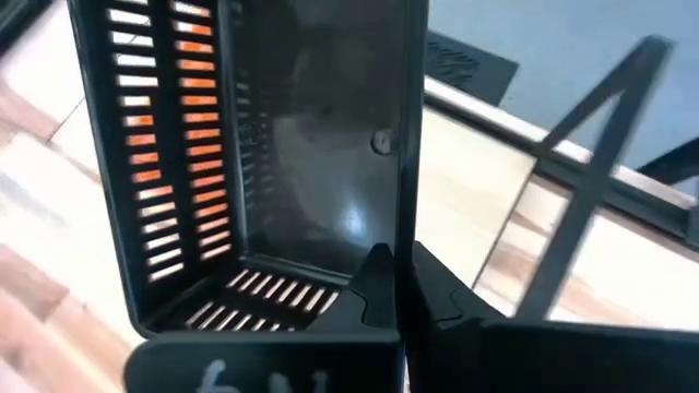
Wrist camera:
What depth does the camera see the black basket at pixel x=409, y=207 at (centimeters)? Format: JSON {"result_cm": 8.7}
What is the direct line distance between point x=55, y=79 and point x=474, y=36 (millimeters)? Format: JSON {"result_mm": 1296}
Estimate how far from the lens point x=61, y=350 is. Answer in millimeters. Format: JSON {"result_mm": 326}
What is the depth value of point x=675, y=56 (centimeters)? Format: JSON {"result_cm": 119.8}
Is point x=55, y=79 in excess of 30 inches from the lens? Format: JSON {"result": false}
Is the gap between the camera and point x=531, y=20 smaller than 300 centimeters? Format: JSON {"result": true}
